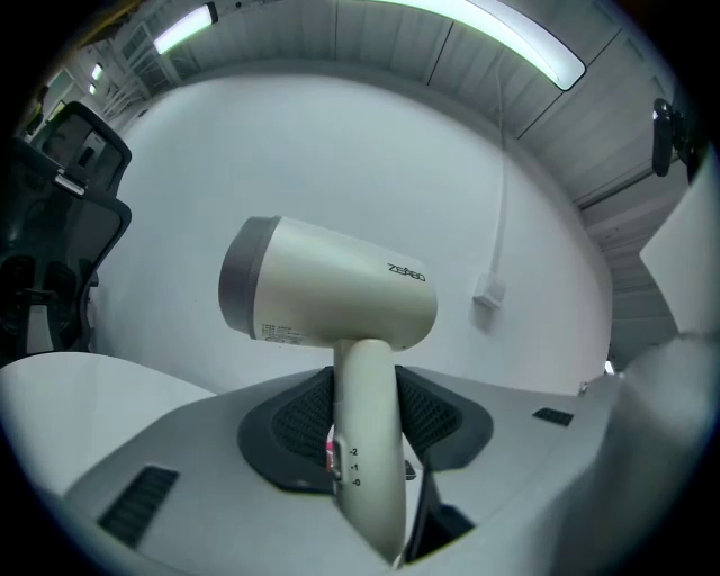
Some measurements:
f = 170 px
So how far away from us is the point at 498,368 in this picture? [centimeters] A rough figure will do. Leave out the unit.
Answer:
43
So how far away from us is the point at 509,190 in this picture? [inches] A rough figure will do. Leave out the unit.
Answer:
21
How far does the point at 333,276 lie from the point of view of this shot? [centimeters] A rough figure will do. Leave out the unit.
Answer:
9
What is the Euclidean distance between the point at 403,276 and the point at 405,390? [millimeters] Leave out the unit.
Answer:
64
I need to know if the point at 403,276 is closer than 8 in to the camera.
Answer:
Yes.
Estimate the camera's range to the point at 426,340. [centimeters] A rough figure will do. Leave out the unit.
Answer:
42
